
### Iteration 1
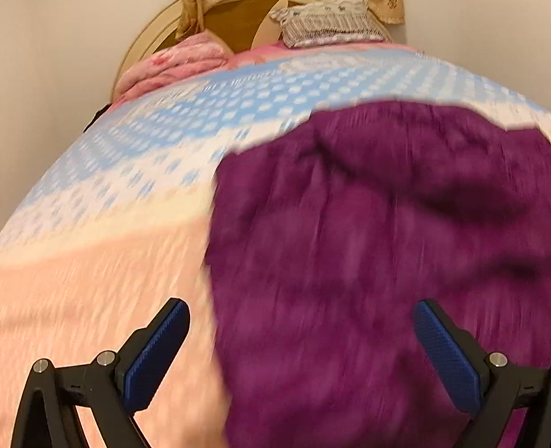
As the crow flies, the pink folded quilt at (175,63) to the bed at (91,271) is 116.4cm.

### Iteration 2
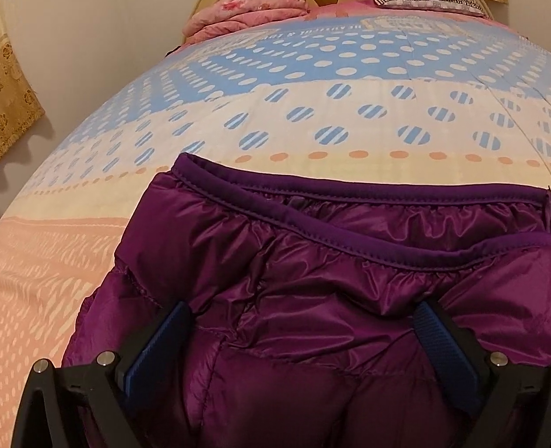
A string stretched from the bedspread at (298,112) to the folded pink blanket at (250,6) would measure 103.3cm.
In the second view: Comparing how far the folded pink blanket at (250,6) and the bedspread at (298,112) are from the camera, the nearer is the bedspread.
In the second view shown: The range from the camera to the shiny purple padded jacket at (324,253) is 11.2cm.
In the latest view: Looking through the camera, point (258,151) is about 23.9cm away.
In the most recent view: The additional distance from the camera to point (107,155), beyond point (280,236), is 23.3cm.
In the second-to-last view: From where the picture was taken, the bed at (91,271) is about 27.6cm away.
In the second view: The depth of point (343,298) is 10.4cm.
